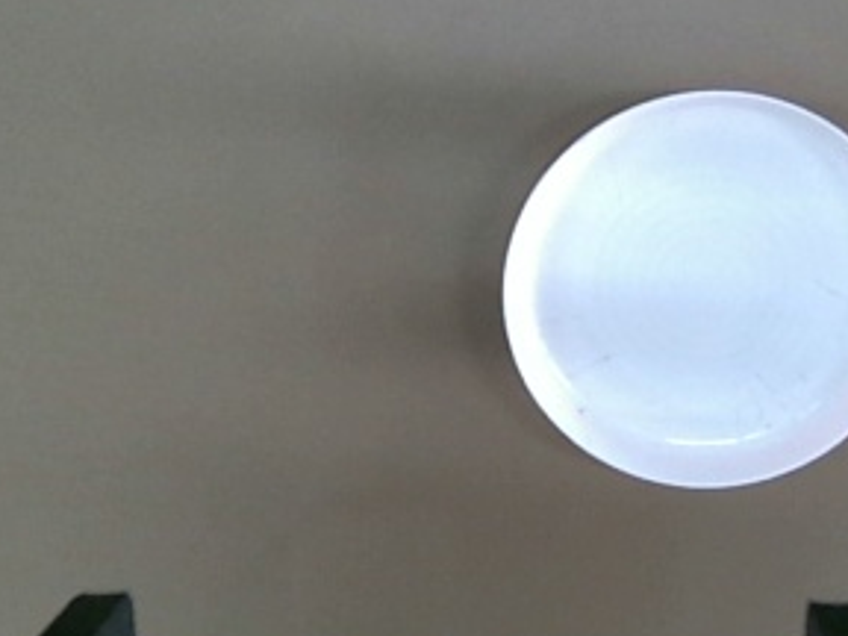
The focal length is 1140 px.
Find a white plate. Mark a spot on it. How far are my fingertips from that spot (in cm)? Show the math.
Where the fingertips would meet: pixel (479, 628), depth ≈ 16.4 cm
White plate: pixel (714, 260), depth ≈ 52.2 cm
Ahead = object depth − fingertip depth = 52.2 − 16.4 = 35.8 cm
Right of the fingertips ≈ 8.3 cm
Down from the fingertips ≈ -3.8 cm
Total distance = √(ahead² + right² + down²) = √(35.8² + 8.3² + (-3.8)²) = 36.9 cm
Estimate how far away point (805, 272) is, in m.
0.522
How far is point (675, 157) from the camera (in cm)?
50.9
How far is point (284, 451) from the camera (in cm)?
55.0
